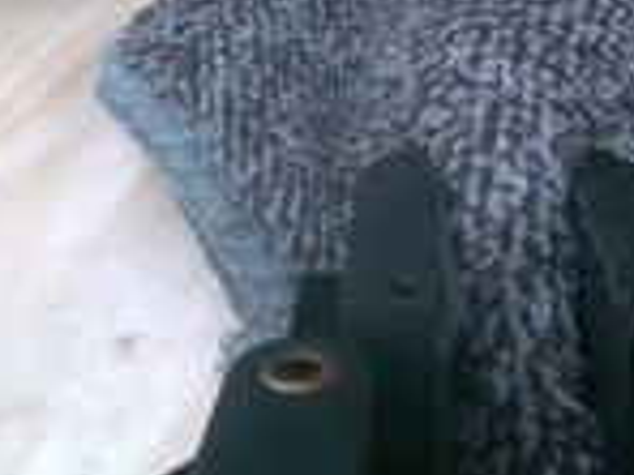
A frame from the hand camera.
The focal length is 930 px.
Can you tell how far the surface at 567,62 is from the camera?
Close to 3.8 in.
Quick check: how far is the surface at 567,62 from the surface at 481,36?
approx 0.4 in
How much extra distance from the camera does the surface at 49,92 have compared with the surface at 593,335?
Roughly 2.4 in farther from the camera.
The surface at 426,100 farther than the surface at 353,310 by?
0.9 in, approximately.
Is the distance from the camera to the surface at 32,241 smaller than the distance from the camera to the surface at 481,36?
no
